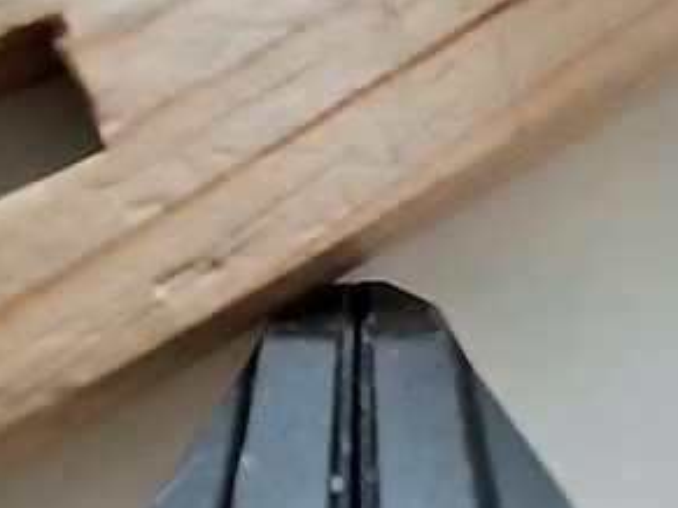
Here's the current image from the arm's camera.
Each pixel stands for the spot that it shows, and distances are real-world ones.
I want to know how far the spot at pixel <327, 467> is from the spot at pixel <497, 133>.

4.2 cm

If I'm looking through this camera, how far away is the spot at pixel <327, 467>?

6.6 cm

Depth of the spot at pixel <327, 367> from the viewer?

7.9 cm

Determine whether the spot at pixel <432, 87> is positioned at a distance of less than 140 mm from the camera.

yes

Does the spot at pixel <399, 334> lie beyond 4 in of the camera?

no

